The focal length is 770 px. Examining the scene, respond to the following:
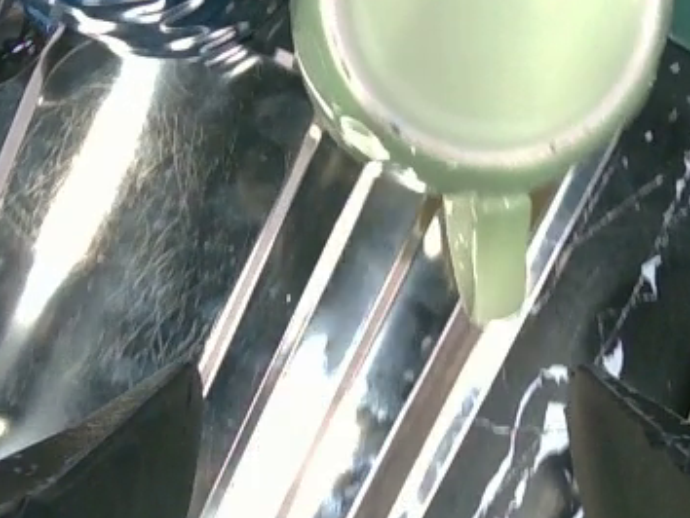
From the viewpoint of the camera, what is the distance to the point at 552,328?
25.6 centimetres

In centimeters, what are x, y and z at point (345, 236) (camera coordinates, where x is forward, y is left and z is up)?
(25.2, -0.1, 0.7)

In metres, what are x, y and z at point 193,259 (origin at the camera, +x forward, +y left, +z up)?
(0.254, 0.049, 0.000)

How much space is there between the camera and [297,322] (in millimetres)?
256

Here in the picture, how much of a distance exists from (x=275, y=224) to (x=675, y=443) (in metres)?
0.172

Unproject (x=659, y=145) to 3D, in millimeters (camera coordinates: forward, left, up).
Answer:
(247, -104, 38)

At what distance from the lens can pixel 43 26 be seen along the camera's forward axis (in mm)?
237

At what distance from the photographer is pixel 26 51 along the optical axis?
238 mm

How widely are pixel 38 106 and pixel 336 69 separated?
131 mm

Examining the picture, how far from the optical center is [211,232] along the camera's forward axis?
252mm

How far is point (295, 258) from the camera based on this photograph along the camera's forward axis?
0.253 meters

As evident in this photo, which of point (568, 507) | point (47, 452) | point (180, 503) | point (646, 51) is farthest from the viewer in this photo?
point (568, 507)

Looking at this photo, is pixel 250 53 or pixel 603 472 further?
pixel 250 53

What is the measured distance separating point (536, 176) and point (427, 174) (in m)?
0.023

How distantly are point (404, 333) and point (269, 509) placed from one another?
7.8 cm

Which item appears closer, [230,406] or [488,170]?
[488,170]

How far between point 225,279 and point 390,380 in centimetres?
6.5

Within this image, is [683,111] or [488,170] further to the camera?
[683,111]

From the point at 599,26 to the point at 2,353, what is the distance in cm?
21.1

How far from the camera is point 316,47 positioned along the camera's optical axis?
157mm

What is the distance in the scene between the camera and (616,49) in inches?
6.10

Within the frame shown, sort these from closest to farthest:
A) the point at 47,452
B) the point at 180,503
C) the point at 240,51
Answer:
the point at 47,452 < the point at 180,503 < the point at 240,51

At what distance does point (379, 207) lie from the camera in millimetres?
250
